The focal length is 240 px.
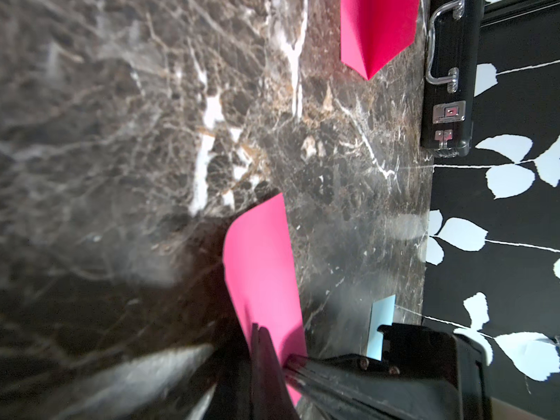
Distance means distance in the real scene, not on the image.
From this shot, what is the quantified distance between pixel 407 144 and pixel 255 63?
0.323 meters

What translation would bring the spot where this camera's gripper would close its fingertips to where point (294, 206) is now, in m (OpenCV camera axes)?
(0.018, -0.050, 0.027)

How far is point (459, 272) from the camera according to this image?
2.203 feet

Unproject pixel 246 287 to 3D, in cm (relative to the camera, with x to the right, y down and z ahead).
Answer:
(-1.4, 2.9, 9.4)

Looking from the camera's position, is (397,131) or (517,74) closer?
(397,131)

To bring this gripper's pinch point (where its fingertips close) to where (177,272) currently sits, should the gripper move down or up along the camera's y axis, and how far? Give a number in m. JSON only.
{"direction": "up", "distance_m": 0.030}

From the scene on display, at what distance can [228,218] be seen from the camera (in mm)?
87

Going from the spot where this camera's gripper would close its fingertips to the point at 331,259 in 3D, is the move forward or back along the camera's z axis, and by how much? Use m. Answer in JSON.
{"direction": "forward", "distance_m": 0.071}

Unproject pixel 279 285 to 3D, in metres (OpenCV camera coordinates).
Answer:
(-0.001, 0.034, 0.113)

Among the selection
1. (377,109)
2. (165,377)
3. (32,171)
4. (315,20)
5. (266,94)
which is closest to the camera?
(32,171)

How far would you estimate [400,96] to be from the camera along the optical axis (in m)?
0.293

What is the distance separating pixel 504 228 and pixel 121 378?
797 millimetres

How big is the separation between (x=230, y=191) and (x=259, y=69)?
49mm

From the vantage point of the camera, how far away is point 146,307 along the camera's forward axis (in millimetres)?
64

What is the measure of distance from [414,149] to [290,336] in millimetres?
371

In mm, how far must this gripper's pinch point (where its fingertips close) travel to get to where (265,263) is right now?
28

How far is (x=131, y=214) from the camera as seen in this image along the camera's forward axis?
0.193 ft

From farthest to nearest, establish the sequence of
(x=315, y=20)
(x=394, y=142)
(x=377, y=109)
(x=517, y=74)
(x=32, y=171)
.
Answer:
(x=517, y=74), (x=394, y=142), (x=377, y=109), (x=315, y=20), (x=32, y=171)

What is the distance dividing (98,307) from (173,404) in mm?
42

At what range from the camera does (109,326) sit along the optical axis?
57 millimetres

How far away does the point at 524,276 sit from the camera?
60.7 cm

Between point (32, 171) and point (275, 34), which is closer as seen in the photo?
point (32, 171)

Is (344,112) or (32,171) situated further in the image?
(344,112)

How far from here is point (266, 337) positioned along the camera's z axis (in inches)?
3.39

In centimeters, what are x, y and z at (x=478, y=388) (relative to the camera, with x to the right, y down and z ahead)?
(10.0, 8.5, 13.5)

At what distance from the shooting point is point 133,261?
0.197 ft

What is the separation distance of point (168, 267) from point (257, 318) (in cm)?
4.8
